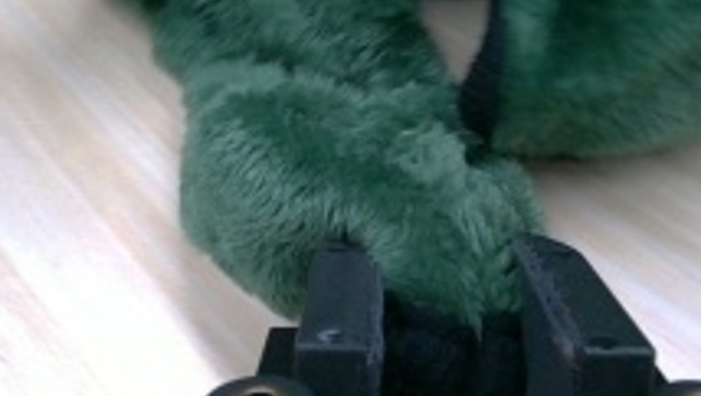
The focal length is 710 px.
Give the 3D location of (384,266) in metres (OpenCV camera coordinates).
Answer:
(0.004, 0.009, 0.088)

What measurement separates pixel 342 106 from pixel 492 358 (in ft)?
0.14

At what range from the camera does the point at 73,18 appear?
0.19 metres

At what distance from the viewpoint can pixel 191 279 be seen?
13.9cm

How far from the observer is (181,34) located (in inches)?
5.52

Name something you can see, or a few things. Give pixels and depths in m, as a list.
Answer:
- cloth (335, 155): 0.097 m

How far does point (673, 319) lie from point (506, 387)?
6.2 centimetres

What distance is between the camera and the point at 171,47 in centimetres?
14.3

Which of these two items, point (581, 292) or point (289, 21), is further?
point (289, 21)

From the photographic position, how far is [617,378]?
0.219 feet

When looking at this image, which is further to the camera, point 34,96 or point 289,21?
point 34,96

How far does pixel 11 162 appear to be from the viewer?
0.526 feet

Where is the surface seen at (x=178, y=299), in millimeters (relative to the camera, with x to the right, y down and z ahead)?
(-33, 20, 137)

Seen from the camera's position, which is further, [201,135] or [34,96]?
[34,96]

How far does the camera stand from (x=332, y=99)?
10.9cm

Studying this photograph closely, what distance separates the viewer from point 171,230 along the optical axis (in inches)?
5.76

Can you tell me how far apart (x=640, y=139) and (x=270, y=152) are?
74 mm

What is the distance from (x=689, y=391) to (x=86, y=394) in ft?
0.34
